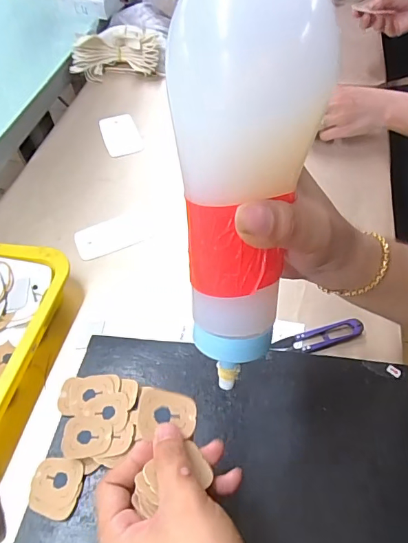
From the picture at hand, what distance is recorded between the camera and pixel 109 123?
0.685 meters

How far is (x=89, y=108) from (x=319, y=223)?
0.612m

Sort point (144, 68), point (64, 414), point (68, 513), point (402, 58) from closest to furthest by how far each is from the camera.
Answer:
point (68, 513) → point (64, 414) → point (144, 68) → point (402, 58)

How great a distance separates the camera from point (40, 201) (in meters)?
0.600

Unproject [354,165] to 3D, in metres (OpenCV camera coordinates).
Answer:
(0.213, -0.150, 0.590)

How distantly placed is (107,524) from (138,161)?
489 millimetres

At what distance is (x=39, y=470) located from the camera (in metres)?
0.352

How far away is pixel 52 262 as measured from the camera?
18.49 inches

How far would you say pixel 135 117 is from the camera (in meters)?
0.694

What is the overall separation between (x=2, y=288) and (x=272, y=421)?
31.7 centimetres

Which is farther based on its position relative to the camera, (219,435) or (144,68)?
(144,68)

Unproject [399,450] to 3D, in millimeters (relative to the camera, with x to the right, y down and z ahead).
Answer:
(158, 145, 343)

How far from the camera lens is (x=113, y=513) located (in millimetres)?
239

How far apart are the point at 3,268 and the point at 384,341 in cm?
41.3

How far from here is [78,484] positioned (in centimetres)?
34.5

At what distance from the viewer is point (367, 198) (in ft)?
1.797

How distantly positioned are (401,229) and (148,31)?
57.8 centimetres

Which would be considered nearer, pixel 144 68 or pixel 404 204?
pixel 404 204

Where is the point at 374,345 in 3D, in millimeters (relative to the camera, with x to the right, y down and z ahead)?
(172, 74, 426)

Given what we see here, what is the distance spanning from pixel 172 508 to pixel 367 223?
41.4cm

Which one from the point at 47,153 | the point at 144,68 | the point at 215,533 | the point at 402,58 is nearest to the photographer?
the point at 215,533

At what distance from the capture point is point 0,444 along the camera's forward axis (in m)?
0.396

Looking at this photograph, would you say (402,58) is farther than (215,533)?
Yes
